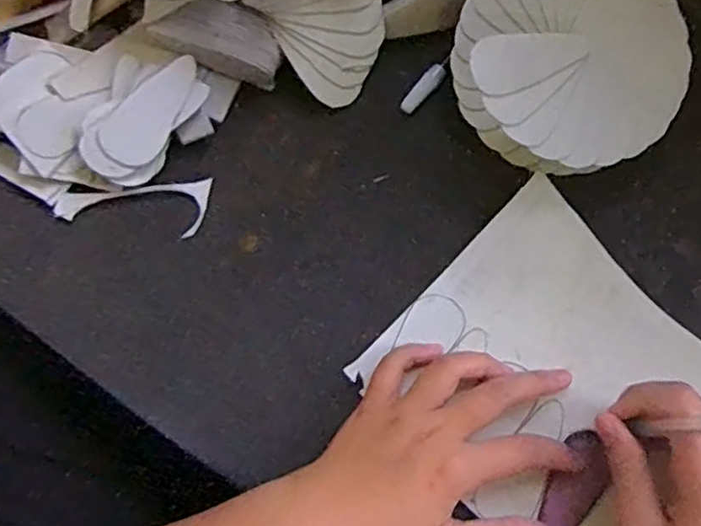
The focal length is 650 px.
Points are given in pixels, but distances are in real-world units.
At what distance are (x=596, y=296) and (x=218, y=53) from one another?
0.259 m

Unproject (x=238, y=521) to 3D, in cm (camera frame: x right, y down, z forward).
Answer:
(-4.9, 12.3, 33.2)

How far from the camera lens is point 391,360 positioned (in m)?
0.353

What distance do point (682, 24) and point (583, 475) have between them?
0.856 feet

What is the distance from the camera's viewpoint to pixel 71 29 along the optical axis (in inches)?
16.84

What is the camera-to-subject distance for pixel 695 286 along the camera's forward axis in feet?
1.161

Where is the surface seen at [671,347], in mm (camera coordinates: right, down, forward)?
(181, 48, 342)

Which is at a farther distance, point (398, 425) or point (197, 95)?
point (197, 95)

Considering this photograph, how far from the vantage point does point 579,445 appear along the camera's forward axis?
1.113 feet

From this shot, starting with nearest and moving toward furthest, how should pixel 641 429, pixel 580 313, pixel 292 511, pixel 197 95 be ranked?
pixel 641 429 → pixel 292 511 → pixel 580 313 → pixel 197 95

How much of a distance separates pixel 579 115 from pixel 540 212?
5.9 centimetres

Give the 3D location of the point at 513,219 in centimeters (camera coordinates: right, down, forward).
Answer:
(9.7, -2.5, 37.0)

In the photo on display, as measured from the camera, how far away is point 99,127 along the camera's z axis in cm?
39.4

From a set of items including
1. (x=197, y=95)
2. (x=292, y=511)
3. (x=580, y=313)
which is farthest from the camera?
(x=197, y=95)

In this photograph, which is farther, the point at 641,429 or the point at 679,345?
the point at 679,345

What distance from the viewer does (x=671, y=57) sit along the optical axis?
0.345m

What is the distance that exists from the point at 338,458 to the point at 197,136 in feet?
0.679

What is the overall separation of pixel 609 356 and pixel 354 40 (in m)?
0.244

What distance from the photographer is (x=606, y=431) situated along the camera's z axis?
0.300 meters

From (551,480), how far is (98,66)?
34.5 centimetres

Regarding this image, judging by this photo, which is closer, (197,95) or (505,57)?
(505,57)

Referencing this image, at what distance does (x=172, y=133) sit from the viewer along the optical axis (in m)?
0.404

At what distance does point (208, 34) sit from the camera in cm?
38.7
